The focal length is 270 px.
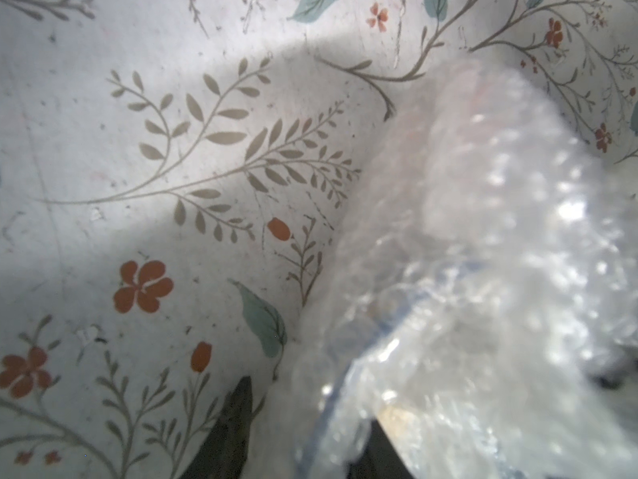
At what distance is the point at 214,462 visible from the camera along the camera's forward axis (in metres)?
0.060

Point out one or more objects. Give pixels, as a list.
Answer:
- bowl (412, 300)
- bubble wrap (492, 232)

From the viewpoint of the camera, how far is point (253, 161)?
9.4cm

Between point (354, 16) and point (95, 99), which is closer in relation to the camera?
point (95, 99)

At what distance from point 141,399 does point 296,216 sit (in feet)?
0.251

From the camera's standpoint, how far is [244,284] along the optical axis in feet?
0.307

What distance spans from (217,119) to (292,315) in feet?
0.232

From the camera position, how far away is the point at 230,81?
90 mm

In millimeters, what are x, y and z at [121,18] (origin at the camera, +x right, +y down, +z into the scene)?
(-60, -62, 75)

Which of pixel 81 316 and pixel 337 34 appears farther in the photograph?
pixel 337 34

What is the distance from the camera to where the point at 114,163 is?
0.075m

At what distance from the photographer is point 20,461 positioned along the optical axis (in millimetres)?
68

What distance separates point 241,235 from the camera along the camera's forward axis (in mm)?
93

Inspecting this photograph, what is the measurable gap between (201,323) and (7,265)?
54 mm

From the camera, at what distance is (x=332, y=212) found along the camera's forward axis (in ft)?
0.355

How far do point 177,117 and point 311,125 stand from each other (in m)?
0.047

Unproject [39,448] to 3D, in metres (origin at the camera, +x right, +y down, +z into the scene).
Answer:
(-0.080, 0.056, 0.069)

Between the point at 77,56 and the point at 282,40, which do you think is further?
the point at 282,40
